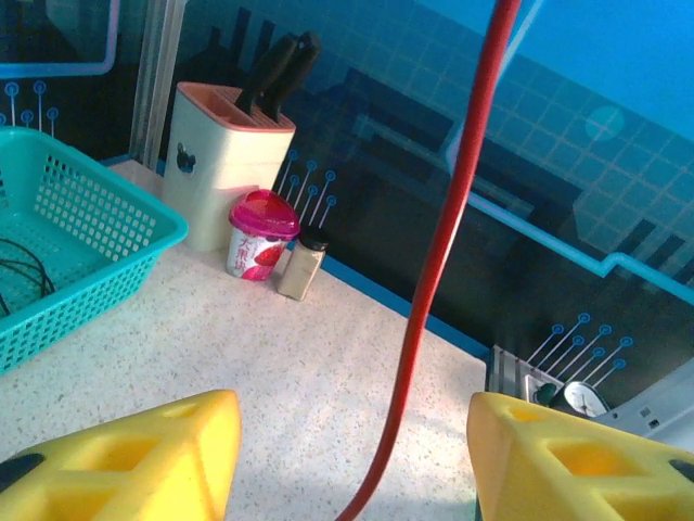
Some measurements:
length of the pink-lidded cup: 0.130 meters
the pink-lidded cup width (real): 0.086 meters
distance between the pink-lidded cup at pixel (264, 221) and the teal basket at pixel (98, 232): 0.202 meters
